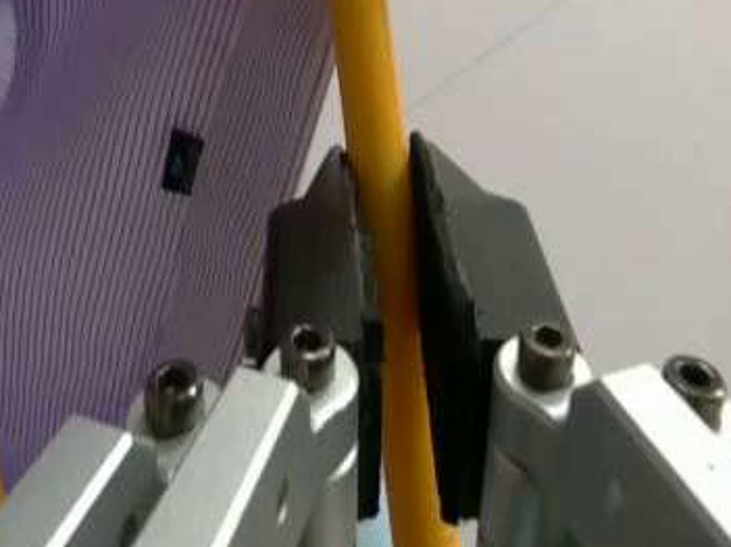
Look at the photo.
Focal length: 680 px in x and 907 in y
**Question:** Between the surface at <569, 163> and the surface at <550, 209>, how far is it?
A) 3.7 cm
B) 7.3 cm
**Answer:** A

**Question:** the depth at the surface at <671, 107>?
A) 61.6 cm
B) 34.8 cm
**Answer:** A

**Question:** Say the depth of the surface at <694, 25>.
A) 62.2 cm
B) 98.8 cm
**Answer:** A

